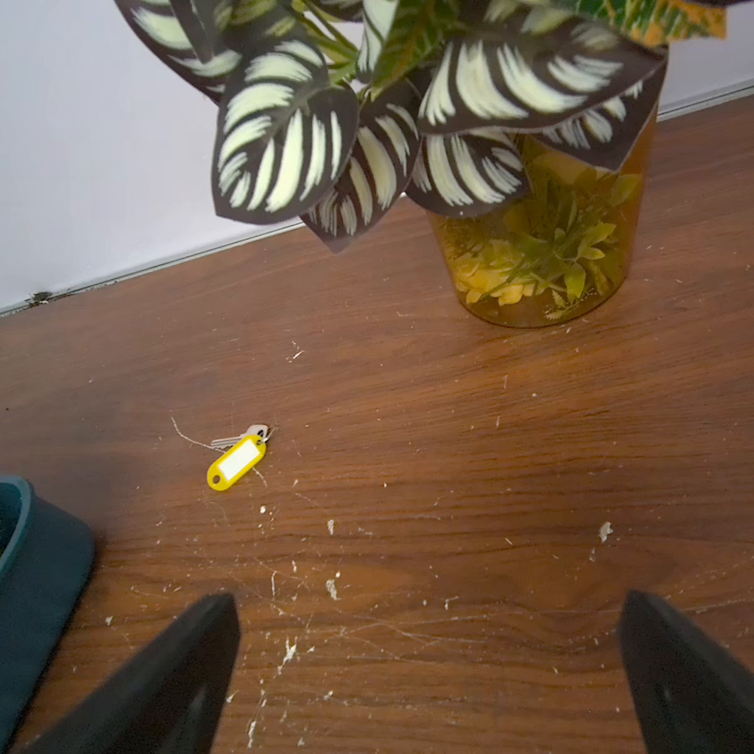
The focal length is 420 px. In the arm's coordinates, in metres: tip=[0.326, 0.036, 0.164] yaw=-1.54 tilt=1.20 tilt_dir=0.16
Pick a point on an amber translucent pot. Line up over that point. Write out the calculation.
Amber translucent pot: pixel (539, 260)
Spot straight below the gripper: (520, 704)
Offset right in the picture ≈ 0.055 m
Offset up in the picture ≈ 0.211 m
Picture right, in the arm's axes = (cos(yaw), sin(yaw)) = (cos(-1.54), sin(-1.54)) = (0.031, -1.000)
Picture up, in the arm's axes = (-sin(yaw), cos(yaw)) = (1.000, 0.031)
Move = offset right × picture right + offset up × picture up = 0.055 × (0.031, -1.000) + 0.211 × (1.000, 0.031) = (0.213, -0.048) m
New position = tip + move = (0.326, 0.036) + (0.213, -0.048) = (0.539, -0.012) m
Length of the move = √(0.213² + (-0.048)²) = 0.218 m
Lined up to begin with (within 0.02 m)? 0.218 ≥ 0.02, so no
